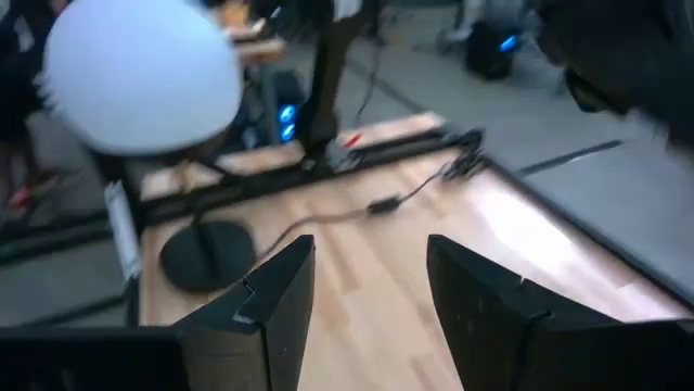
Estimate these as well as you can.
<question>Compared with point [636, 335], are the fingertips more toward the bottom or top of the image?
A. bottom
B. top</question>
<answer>B.</answer>
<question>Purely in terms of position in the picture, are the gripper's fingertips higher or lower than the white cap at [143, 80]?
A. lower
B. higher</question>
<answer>A.</answer>
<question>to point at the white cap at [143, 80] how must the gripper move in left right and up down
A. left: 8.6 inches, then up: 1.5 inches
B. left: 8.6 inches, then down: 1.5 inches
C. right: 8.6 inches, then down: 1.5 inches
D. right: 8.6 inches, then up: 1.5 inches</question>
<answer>A.</answer>
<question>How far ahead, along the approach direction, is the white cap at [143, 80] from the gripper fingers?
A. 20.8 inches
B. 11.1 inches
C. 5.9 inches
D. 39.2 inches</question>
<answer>B.</answer>
